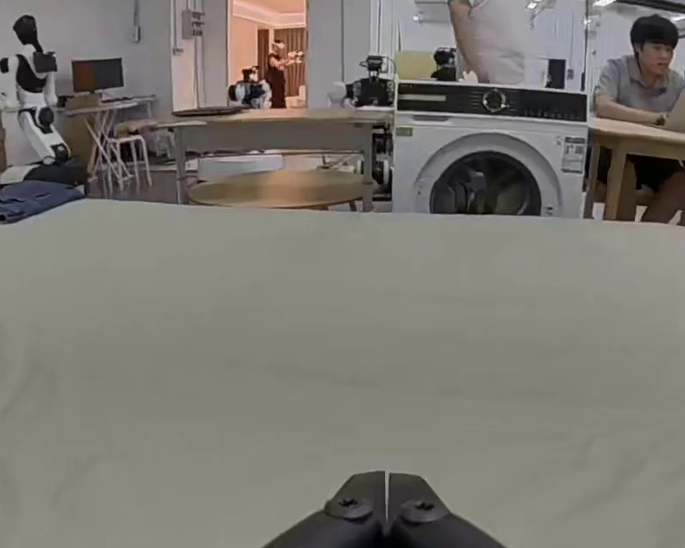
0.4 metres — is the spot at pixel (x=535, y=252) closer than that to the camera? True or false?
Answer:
False
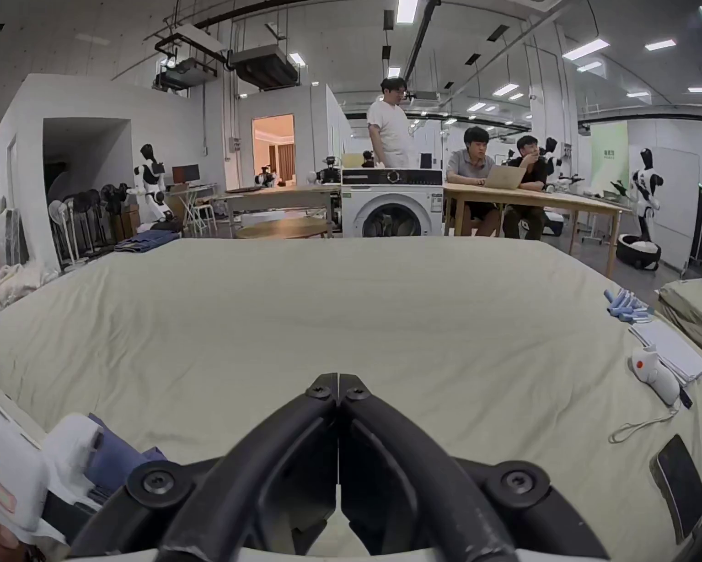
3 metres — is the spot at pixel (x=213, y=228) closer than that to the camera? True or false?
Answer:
False
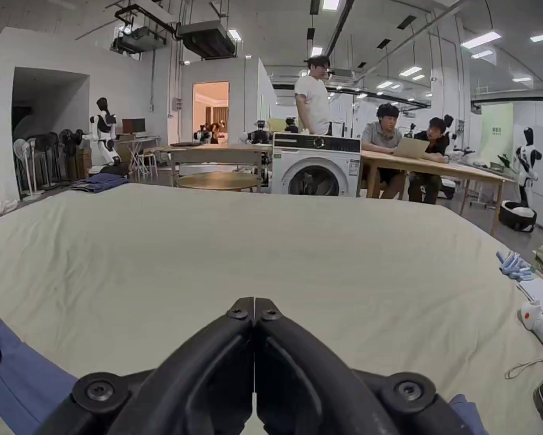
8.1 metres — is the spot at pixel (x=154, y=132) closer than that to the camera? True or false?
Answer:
True
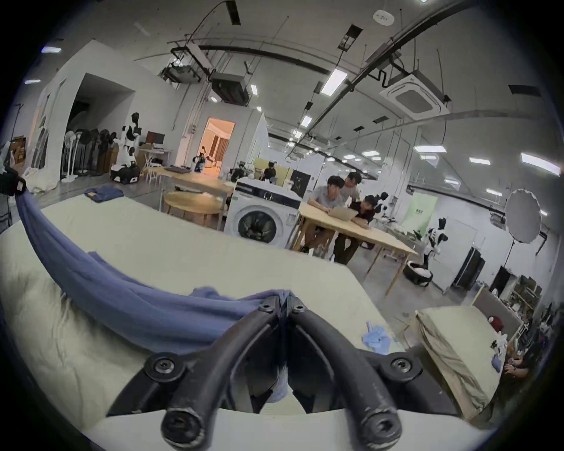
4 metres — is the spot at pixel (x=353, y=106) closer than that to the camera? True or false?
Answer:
False
